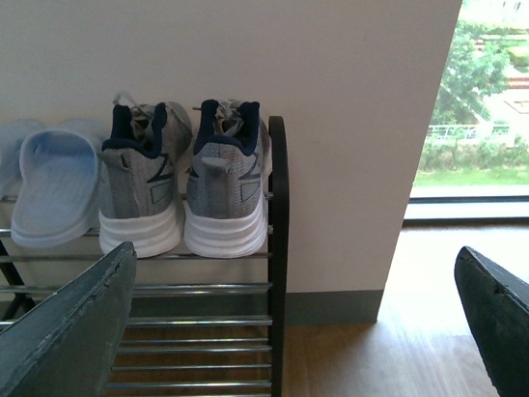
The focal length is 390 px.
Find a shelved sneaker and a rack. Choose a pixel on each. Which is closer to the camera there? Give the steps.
Shelved sneaker: pixel (231, 160), depth ~ 33.7 cm
Rack: pixel (164, 362), depth ~ 80.3 cm
Comparison: 33.7 < 80.3
Answer: shelved sneaker
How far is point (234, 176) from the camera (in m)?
0.342
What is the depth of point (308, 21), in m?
0.484
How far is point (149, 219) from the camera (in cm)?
36.9
